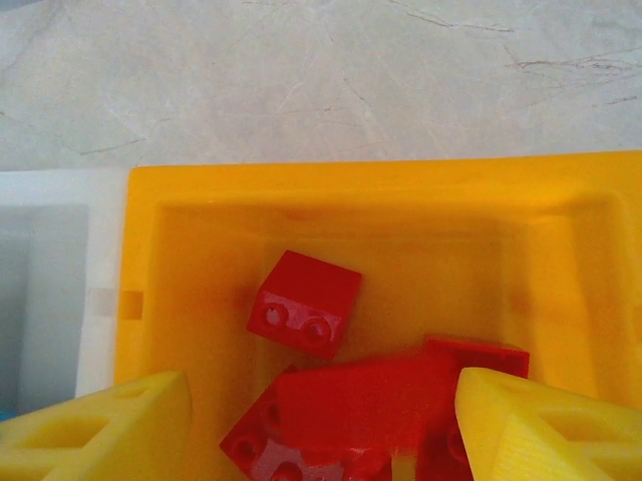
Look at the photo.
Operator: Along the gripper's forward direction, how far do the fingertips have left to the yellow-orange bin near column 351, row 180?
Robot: 0.021 m.
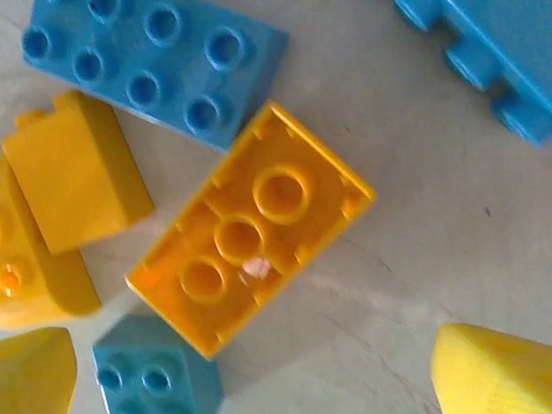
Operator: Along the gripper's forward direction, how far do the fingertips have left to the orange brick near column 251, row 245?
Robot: 0.028 m.
